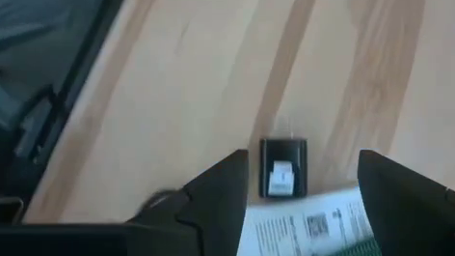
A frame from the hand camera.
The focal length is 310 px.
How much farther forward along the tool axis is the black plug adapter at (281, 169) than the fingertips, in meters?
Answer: 0.074
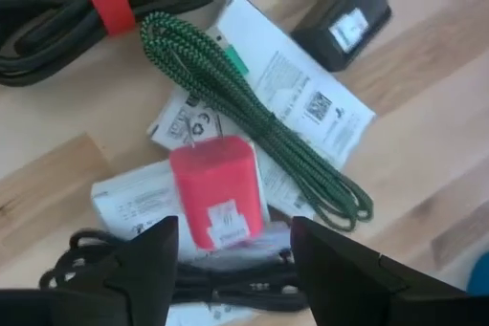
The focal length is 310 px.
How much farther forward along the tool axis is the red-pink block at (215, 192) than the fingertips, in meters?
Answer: 0.016
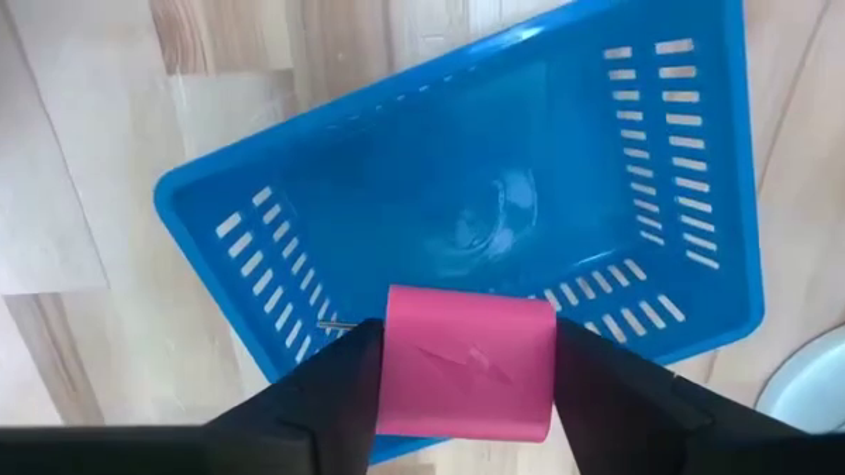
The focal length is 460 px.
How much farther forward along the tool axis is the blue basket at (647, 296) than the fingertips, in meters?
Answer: 0.058
